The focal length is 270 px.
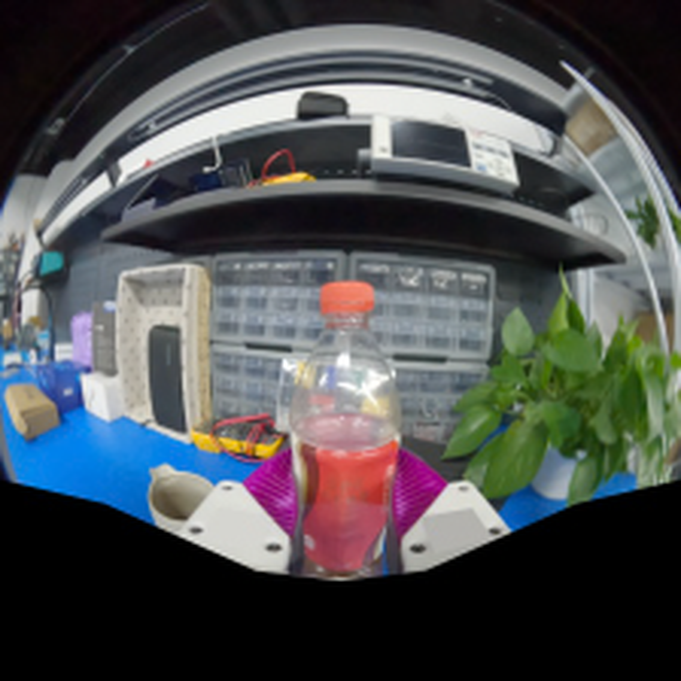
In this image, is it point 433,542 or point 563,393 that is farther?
point 563,393

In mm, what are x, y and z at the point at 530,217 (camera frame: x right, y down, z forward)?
(288, -186, 294)

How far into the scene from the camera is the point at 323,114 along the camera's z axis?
396 millimetres

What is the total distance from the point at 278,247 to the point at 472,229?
1.525ft

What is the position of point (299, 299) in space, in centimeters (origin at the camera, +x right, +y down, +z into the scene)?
(-7.9, -7.3, 48.6)

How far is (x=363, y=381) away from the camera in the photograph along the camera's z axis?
10.2 centimetres

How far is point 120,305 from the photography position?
17.18 inches

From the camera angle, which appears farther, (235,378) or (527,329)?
(235,378)

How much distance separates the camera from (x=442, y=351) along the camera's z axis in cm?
47.1

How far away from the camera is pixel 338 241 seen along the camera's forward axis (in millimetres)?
622

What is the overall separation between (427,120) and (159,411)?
712 millimetres

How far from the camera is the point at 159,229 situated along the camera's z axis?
17.48 inches

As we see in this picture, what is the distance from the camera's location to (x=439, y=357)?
0.476 meters

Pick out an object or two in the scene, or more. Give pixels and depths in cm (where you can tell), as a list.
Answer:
- green leafy plant [563,396]
- grey drawer cabinet [381,305]: 47.3 cm
- clear plastic bottle [345,457]
- blue tabletop [92,457]
- white framed box [165,342]: 42.8 cm

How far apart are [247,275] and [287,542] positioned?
501 mm

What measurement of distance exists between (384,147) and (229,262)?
371mm

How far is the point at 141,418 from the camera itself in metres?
0.464

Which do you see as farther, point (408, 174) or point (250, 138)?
point (250, 138)
